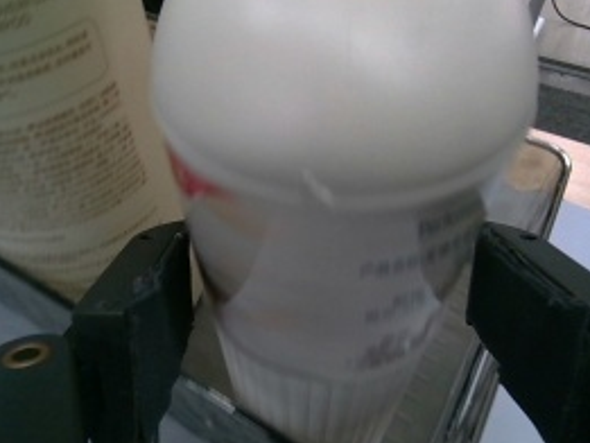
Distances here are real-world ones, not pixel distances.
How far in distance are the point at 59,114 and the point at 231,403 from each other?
0.089 m

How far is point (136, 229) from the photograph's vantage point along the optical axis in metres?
0.164

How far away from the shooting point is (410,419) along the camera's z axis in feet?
0.673

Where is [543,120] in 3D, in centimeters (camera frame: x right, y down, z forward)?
(65.1, -26.3, 129.4)

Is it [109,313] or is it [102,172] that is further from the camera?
[102,172]

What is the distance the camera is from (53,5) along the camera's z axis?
0.109 m

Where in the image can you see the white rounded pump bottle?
(342, 184)

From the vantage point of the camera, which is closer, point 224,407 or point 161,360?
point 161,360

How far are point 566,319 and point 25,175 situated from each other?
130mm

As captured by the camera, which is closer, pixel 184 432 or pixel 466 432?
pixel 466 432

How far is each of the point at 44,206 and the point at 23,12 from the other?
0.056m

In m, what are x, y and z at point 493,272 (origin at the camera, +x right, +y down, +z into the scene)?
(0.037, 0.009, 0.091)

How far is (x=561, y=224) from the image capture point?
0.883ft

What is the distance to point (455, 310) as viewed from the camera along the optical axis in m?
0.237

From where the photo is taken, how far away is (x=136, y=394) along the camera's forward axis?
0.070 meters

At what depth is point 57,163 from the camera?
132 millimetres

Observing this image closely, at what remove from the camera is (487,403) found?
0.456 ft

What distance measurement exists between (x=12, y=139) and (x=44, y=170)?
0.012 meters
